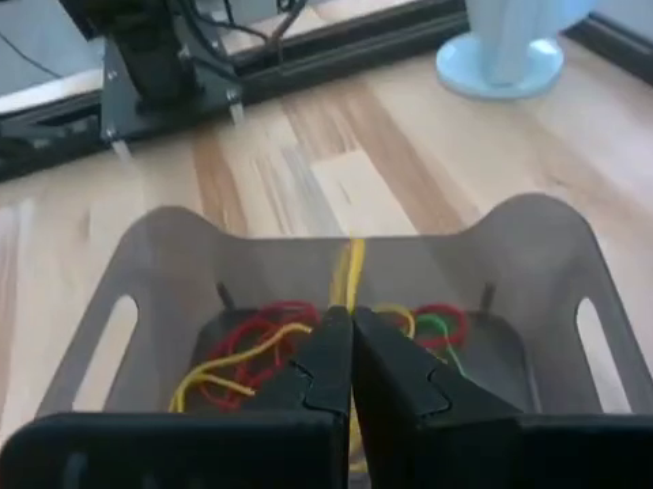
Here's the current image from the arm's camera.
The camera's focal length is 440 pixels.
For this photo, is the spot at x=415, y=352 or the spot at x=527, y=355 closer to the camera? The spot at x=415, y=352.
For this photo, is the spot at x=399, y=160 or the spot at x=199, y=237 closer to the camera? The spot at x=199, y=237.
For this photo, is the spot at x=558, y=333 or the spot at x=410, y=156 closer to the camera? The spot at x=558, y=333.
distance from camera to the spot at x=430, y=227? About 28.7 cm.
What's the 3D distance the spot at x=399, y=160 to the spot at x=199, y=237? About 17.4 cm.
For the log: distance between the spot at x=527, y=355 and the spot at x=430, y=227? About 9.8 cm.
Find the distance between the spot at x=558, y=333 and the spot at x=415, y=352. About 14.1 cm.
